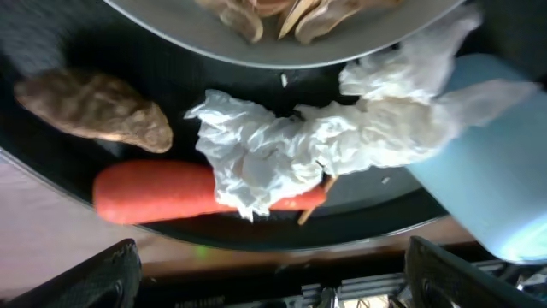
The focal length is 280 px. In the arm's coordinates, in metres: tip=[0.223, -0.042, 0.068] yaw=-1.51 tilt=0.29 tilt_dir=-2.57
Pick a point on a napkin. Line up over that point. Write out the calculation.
Napkin: at (282, 149)
Going straight down, the gripper lands at: (257, 143)
Error right in the picture ≈ 0.013 m
Error up in the picture ≈ -0.005 m
Picture right, in the arm's axes = (cos(yaw), sin(yaw)) = (cos(-1.51), sin(-1.51)) = (0.061, -0.998)
Picture up, in the arm's axes = (-sin(yaw), cos(yaw)) = (0.998, 0.061)
Move = error right × picture right + error up × picture up = 0.013 × (0.061, -0.998) + (-0.005) × (0.998, 0.061) = (-0.004, -0.013) m
Target = tip + move = (0.223, -0.042) + (-0.004, -0.013) = (0.219, -0.055) m
Length of the move = √((-0.004)² + (-0.013)²) = 0.014 m
Lined up before the move (within 0.02 m)? 0.014 < 0.02, so yes
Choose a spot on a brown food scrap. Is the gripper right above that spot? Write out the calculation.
Brown food scrap: at (95, 105)
Going straight down, the gripper lands at: (257, 143)
Error right in the picture ≈ -0.065 m
Error up in the picture ≈ 0.030 m
Picture right, in the arm's axes = (cos(yaw), sin(yaw)) = (cos(-1.51), sin(-1.51)) = (0.061, -0.998)
Picture up, in the arm's axes = (-sin(yaw), cos(yaw)) = (0.998, 0.061)
Move = error right × picture right + error up × picture up = -0.065 × (0.061, -0.998) + 0.030 × (0.998, 0.061) = (0.026, 0.067) m
Target = tip + move = (0.223, -0.042) + (0.026, 0.067) = (0.249, 0.025) m
Length of the move = √(0.026² + 0.067²) = 0.072 m
Lined up (within 0.02 m)? 0.072 ≥ 0.02, so no
